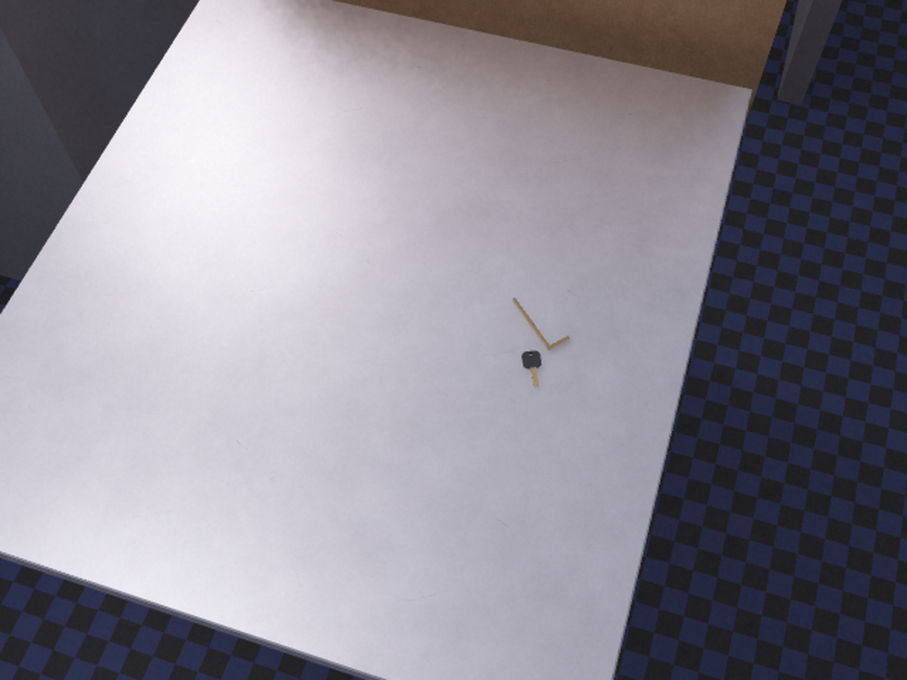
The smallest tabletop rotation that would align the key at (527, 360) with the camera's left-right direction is 85 deg.
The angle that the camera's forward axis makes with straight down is 30 deg.
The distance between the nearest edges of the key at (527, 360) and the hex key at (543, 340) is 0.011 m.
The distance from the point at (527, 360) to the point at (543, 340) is 0.032 m.
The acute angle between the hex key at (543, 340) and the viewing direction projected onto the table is 28 deg.
